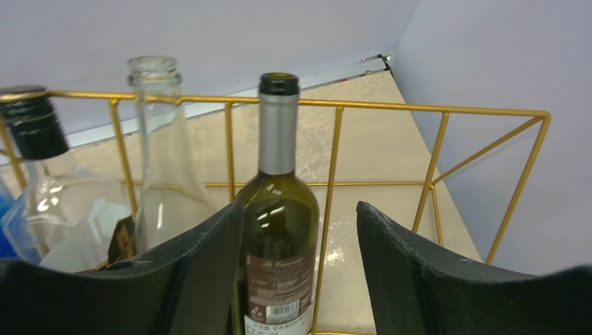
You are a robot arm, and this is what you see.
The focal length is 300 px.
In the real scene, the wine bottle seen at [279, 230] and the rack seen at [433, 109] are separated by 15 cm, point to point.
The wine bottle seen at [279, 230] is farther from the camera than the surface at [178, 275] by 15 cm.
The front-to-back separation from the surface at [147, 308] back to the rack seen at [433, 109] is 17 cm.
